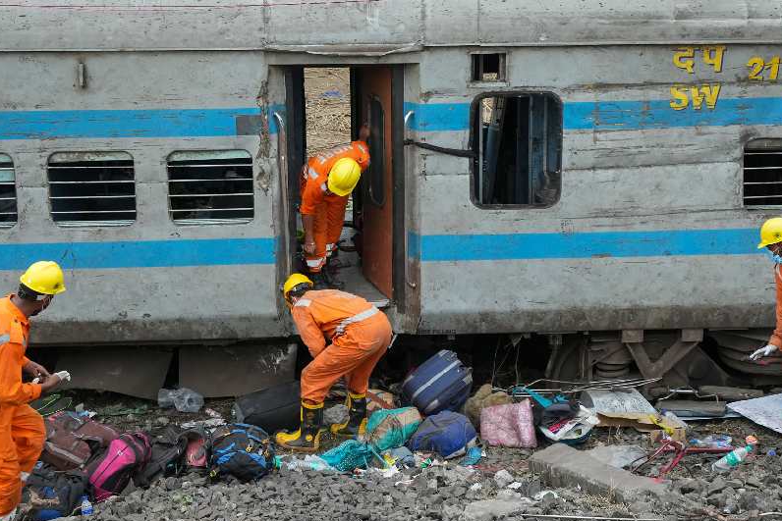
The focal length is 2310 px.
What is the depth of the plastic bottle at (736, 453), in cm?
1760.9
